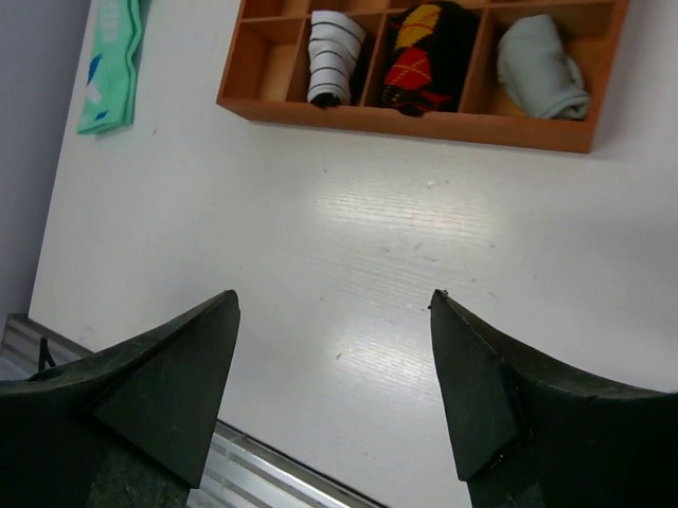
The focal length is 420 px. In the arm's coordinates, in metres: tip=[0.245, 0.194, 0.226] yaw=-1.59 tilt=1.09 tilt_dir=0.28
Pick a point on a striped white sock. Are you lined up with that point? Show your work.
Striped white sock: pixel (337, 37)
Going straight down, the gripper lands at: (473, 306)
Error right in the image ≈ -0.094 m
Error up in the image ≈ 0.233 m
Image right, in the arm's axes = (cos(yaw), sin(yaw)) = (cos(-1.59), sin(-1.59)) = (-0.019, -1.000)
Image up, in the arm's axes = (-sin(yaw), cos(yaw)) = (1.000, -0.019)
Move = error right · image right + error up · image up = -0.094 · (-0.019, -1.000) + 0.233 · (1.000, -0.019) = (0.235, 0.090) m
Target = tip + move = (0.245, 0.194) + (0.235, 0.090) = (0.480, 0.284) m
Length of the move = √(0.235² + 0.090²) = 0.252 m
Lined up (within 0.02 m)? 0.252 ≥ 0.02, so no
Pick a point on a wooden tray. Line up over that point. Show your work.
Wooden tray: pixel (265, 84)
Going straight down, the gripper lands at: (473, 306)
Error right in the image ≈ -0.212 m
Error up in the image ≈ 0.242 m
Image right, in the arm's axes = (cos(yaw), sin(yaw)) = (cos(-1.59), sin(-1.59)) = (-0.019, -1.000)
Image up, in the arm's axes = (-sin(yaw), cos(yaw)) = (1.000, -0.019)
Move = error right · image right + error up · image up = -0.212 · (-0.019, -1.000) + 0.242 · (1.000, -0.019) = (0.246, 0.207) m
Target = tip + move = (0.245, 0.194) + (0.246, 0.207) = (0.491, 0.401) m
Length of the move = √(0.246² + 0.207²) = 0.322 m
Lined up before moving (within 0.02 m)? 0.322 ≥ 0.02, so no
